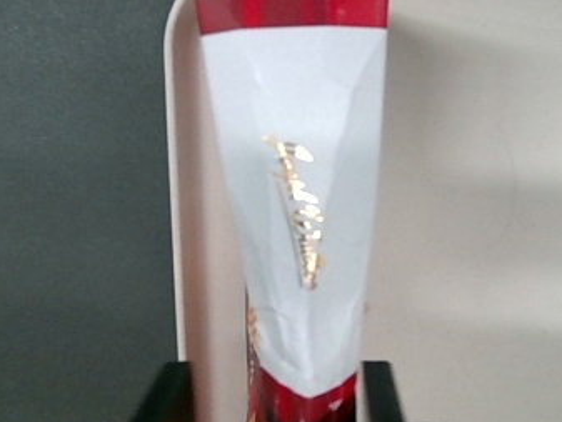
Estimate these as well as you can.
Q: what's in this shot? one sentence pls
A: A red and white package with shiny gold lettering lies over a pale tray with a dark grey surface to the left, and two dark gripper tips show at the bottom edge.
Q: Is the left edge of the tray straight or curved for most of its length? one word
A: Straight
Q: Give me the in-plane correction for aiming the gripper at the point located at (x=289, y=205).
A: Right by 0.006 metres / up by 0.053 metres
